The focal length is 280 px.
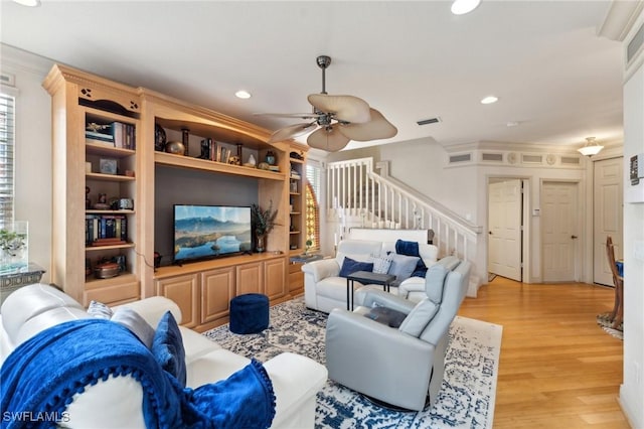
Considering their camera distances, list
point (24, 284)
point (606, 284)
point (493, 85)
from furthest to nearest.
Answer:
point (606, 284)
point (493, 85)
point (24, 284)

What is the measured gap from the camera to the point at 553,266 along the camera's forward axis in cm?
545

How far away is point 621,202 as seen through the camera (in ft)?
16.1

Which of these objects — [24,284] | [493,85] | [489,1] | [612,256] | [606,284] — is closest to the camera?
[489,1]

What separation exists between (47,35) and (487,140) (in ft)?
18.6

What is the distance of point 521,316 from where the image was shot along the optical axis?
367 cm

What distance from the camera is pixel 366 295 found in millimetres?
2627

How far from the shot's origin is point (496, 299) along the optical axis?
439 cm

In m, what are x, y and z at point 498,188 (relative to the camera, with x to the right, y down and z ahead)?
(3.79, -0.55, 6.07)

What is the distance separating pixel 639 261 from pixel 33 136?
449cm

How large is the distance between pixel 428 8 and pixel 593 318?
165 inches

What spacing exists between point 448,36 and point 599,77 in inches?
70.2

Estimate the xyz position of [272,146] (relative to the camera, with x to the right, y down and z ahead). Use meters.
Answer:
(-0.73, -0.99, 4.13)

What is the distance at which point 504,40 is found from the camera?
2.07 metres

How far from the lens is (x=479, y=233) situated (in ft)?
15.6

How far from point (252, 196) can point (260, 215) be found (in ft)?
1.18

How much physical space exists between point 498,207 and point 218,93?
5.87m

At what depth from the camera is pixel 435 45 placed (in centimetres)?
213

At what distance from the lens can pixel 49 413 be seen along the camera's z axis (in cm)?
68

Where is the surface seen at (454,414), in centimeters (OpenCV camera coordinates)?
(88, 133, 188)

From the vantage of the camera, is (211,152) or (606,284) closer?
(211,152)

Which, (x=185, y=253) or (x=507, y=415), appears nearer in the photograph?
(x=507, y=415)

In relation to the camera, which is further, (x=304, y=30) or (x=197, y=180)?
(x=197, y=180)
